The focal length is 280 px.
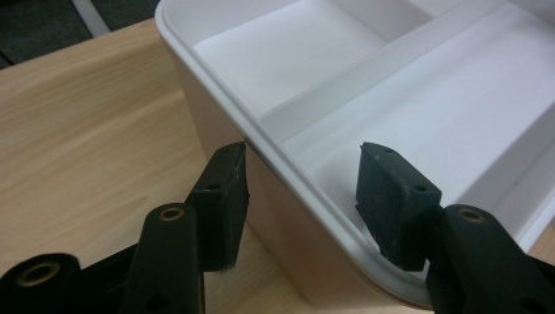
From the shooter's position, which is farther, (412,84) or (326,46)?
(326,46)

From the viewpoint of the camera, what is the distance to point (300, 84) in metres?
0.219

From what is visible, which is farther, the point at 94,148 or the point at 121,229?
the point at 94,148

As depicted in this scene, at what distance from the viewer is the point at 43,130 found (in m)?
0.234

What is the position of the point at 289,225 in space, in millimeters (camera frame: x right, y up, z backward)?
(6, -28, -115)

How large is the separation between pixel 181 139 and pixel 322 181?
13.0 cm

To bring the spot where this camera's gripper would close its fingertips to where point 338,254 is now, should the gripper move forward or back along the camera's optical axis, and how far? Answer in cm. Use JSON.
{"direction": "back", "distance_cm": 2.7}

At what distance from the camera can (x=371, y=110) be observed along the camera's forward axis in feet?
0.645

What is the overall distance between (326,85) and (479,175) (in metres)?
0.113

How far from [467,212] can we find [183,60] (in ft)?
0.418

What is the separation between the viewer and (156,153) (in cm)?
23.0

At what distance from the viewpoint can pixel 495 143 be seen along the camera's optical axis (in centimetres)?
19.1

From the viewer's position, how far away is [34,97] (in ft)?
0.822

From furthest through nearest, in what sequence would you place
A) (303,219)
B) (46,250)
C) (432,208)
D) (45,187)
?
(45,187), (46,250), (303,219), (432,208)

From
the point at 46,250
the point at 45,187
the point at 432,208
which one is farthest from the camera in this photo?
the point at 45,187

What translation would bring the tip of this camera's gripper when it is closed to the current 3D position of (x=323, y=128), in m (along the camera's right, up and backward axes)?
(0.021, 0.025, -0.076)

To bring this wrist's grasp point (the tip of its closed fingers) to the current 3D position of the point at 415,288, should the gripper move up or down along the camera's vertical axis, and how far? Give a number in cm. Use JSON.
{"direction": "down", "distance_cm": 2.8}

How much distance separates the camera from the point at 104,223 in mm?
199

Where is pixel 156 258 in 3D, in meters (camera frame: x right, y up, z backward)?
(-0.023, -0.020, -0.055)

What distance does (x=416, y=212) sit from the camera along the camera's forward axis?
0.241ft

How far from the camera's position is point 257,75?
0.725ft

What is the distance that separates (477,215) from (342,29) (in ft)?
0.734

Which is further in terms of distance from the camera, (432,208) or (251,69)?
(251,69)

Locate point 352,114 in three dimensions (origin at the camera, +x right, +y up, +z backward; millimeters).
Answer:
(53, 29, -194)

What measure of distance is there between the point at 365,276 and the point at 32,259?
7.8 cm

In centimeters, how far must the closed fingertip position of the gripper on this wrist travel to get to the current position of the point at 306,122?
7.9
